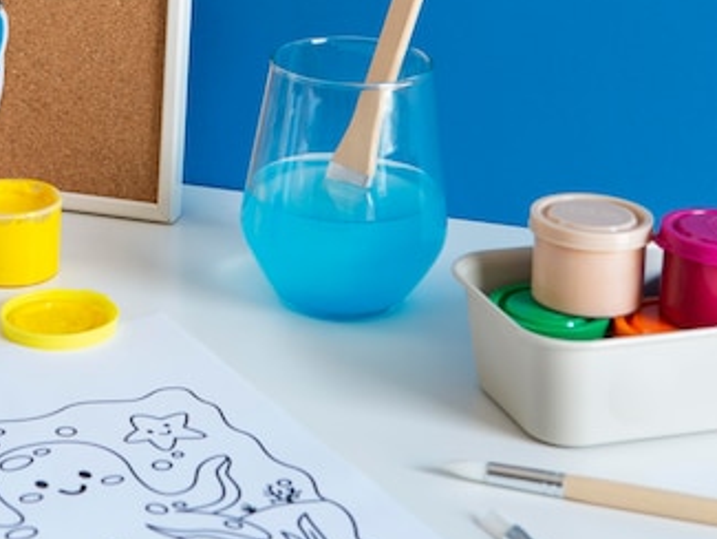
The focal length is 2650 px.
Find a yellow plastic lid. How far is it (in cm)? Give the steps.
Location: (58, 319)
Edges: (3, 321), (118, 316)
Apparent span = √((118 − 3)² + (321 − 316)²) = 115 px
Real span ≈ 4.4 cm
Distance from the camera = focal length × real span ÷ apparent span = 2650 × 4.4 ÷ 115 = 101.4 cm
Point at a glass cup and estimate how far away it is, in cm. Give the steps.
Location: (332, 208)
Edges: (343, 36), (345, 319)
Apparent span = √((345 − 343)² + (319 − 36)²) = 283 px
Real span ≈ 10.9 cm
Distance from the camera = focal length × real span ÷ apparent span = 2650 × 10.9 ÷ 283 = 102.1 cm
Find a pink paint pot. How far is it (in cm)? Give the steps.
Location: (590, 252)
Edges: (570, 195), (610, 316)
Apparent span = √((610 − 570)² + (316 − 195)²) = 127 px
Real span ≈ 4.6 cm
Distance from the camera = focal length × real span ÷ apparent span = 2650 × 4.6 ÷ 127 = 96.0 cm
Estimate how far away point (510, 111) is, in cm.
113.2
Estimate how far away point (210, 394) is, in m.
0.967
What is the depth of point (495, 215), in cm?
114.4
